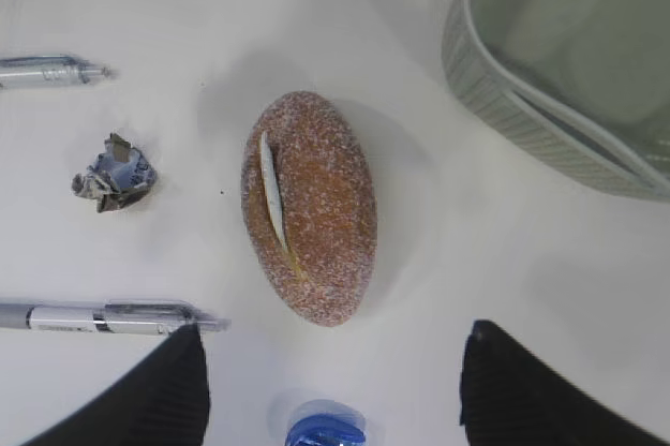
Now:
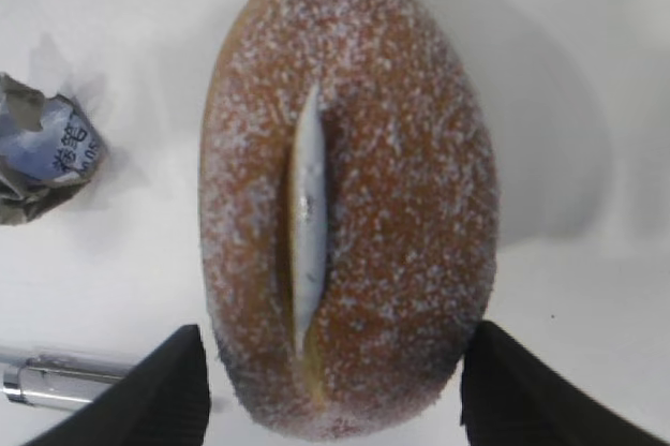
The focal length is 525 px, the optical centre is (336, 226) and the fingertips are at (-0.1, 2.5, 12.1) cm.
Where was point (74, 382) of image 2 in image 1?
[140, 313]
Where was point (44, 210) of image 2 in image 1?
[127, 204]
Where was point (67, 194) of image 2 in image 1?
[138, 197]
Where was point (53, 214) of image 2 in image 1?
[126, 213]
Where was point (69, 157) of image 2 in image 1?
[139, 178]
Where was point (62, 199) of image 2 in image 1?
[135, 200]
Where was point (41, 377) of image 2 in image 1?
[117, 314]
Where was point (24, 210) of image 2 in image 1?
[118, 203]
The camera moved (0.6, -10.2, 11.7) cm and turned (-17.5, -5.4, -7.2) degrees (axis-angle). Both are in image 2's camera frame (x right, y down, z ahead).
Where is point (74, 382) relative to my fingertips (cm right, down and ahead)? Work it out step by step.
Same point in image 1: (140, 313)
Lens distortion: small
Without the rotation = (140, 313) rotated by (17.5, 5.4, 7.2) degrees = (195, 130)
Disparity in y = 130 - 382 = -252 px
Pixels from centre = 130 - 226 = -96 px
Depth = (focal length * move down - pixels from centre * move ahead) / disparity = (525 * (-10.2) - (-96) * 11.7) / (-252) = (-5355 - (-1123.2)) / (-252) = -4231.8 / (-252) = 16.8 cm
Right of the camera = (x - centre x) * depth / focal length = (74 - 336) * 16.8 / 525 = -8.4 cm
Down from the camera = (y - centre y) * depth / focal length = (382 - 226) * 16.8 / 525 = 5.0 cm
From the fingertips = (right, down, depth) - fingertips = (-8.4, 5.0, 16.8) - (-0.1, 2.5, 12.1) = (-8.3, 2.5, 4.7) cm
Between the fingers? no
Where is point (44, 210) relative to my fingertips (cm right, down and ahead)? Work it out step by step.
Same point in image 1: (127, 204)
Lens distortion: small
Without the rotation = (127, 204) rotated by (17.5, 5.4, 7.2) degrees = (185, 15)
Disparity in y = 15 - 210 = -195 px
Pixels from centre = 15 - 226 = -211 px
Depth = (focal length * move down - pixels from centre * move ahead) / disparity = (525 * (-10.2) - (-211) * 11.7) / (-195) = (-5355 - (-2468.7)) / (-195) = -2886.3 / (-195) = 14.8 cm
Right of the camera = (x - centre x) * depth / focal length = (44 - 336) * 14.8 / 525 = -8.2 cm
Down from the camera = (y - centre y) * depth / focal length = (210 - 226) * 14.8 / 525 = -0.5 cm
From the fingertips = (right, down, depth) - fingertips = (-8.2, -0.5, 14.8) - (-0.1, 2.5, 12.1) = (-8.1, -3.0, 2.7) cm
Between the fingers? no
